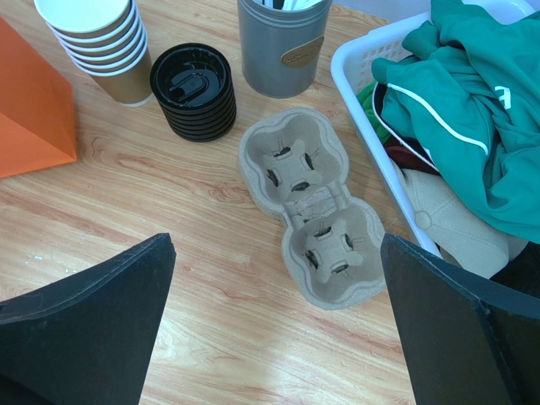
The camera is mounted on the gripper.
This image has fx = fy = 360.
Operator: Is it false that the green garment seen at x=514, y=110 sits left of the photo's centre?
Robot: Yes.
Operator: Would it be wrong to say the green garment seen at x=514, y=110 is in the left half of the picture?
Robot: Yes.
